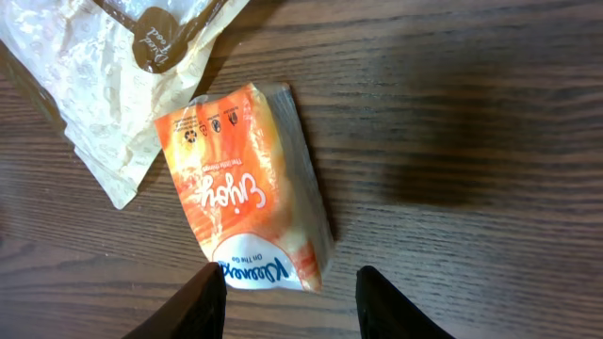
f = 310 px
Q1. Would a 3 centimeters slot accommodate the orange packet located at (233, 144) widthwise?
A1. no

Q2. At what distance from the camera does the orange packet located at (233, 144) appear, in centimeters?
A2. 10

